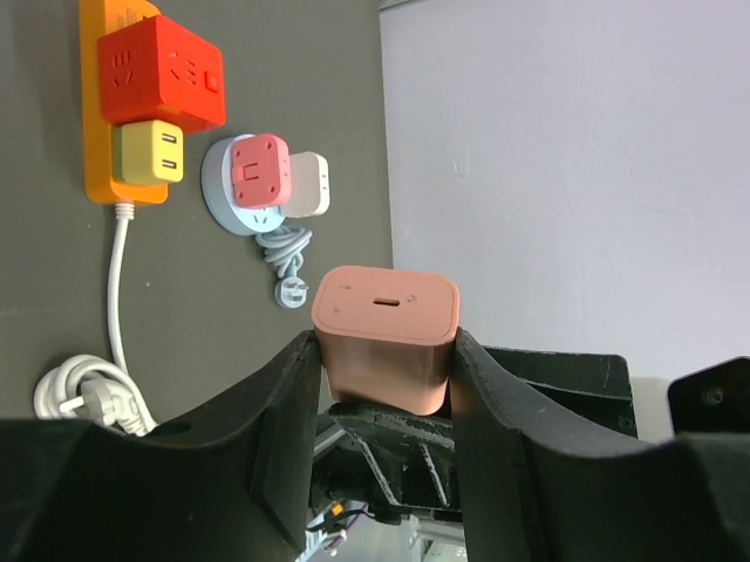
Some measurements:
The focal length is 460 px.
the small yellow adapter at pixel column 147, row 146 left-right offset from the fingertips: 16 centimeters to the left
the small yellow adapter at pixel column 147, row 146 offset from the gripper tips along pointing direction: 18 centimeters
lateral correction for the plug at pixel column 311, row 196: left
